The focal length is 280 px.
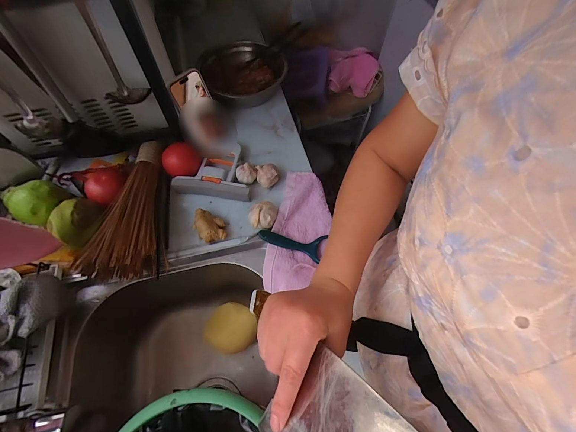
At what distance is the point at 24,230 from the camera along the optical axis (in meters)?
0.379

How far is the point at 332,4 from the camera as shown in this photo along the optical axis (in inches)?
32.96

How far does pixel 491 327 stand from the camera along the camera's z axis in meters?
0.140

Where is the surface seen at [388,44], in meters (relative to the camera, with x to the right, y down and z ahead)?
(0.389, -0.667, 1.069)

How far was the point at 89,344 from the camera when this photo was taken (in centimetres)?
50.0

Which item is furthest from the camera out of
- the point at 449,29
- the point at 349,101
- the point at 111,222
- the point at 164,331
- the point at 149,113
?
the point at 349,101

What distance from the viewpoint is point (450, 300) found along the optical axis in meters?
0.162

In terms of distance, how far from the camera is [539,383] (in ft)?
0.408

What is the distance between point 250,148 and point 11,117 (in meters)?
0.397

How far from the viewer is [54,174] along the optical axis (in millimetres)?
549

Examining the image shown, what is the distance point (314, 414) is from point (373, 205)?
206 millimetres

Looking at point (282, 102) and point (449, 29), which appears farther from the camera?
point (282, 102)

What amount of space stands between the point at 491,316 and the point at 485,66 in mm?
129

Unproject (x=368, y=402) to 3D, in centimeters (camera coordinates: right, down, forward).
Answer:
(5.4, 12.4, 18.4)

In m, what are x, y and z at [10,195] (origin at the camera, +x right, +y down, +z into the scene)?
(-0.457, -0.033, 0.454)

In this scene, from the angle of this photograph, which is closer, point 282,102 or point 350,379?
point 350,379

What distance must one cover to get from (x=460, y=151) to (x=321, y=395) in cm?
19.4

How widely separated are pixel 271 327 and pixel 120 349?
1.469 ft

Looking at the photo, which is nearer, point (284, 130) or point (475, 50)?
point (475, 50)

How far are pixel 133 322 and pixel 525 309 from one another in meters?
0.611

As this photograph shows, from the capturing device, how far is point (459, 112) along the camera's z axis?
14.7 cm

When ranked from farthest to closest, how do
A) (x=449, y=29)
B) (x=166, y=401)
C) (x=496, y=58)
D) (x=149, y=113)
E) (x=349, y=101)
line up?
1. (x=349, y=101)
2. (x=149, y=113)
3. (x=166, y=401)
4. (x=449, y=29)
5. (x=496, y=58)

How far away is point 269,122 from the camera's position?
2.080ft
